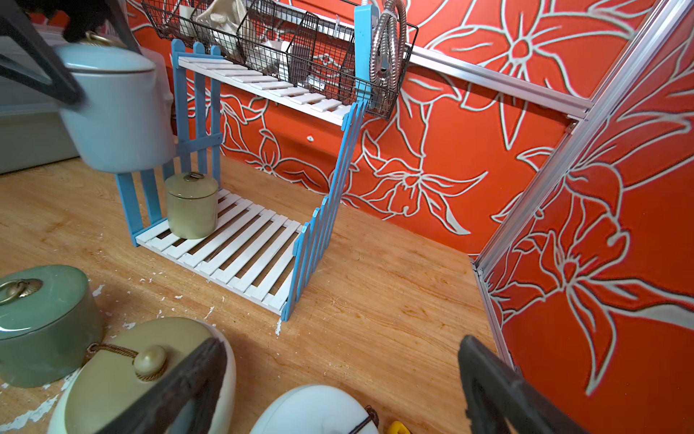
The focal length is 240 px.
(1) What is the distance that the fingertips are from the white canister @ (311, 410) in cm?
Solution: about 14.0 centimeters
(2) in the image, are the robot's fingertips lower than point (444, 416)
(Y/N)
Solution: N
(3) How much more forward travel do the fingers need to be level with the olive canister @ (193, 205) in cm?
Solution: about 29.6 centimeters
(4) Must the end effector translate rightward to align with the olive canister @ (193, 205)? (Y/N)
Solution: N
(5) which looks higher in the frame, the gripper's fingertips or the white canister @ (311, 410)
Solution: the gripper's fingertips
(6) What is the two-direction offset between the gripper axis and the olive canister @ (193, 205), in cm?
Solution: left: 24.4 centimeters and down: 8.1 centimeters
